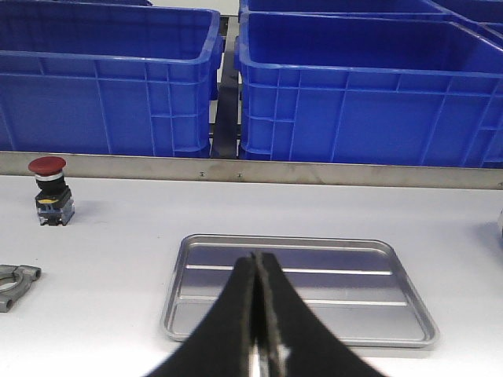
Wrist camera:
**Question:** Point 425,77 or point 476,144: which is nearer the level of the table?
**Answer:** Point 476,144

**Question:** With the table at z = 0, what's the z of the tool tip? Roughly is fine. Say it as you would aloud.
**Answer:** One hundred eighty-eight millimetres

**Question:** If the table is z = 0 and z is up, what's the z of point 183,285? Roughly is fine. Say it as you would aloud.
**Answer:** Zero millimetres

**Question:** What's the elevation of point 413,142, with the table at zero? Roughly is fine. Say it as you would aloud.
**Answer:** Seventy-two millimetres

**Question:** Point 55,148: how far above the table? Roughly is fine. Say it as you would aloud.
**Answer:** Thirty-eight millimetres

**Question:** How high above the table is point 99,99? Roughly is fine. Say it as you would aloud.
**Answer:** One hundred nineteen millimetres

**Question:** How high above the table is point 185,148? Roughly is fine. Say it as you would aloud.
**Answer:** Forty-seven millimetres

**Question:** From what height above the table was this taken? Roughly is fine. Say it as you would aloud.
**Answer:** Two hundred sixty-eight millimetres

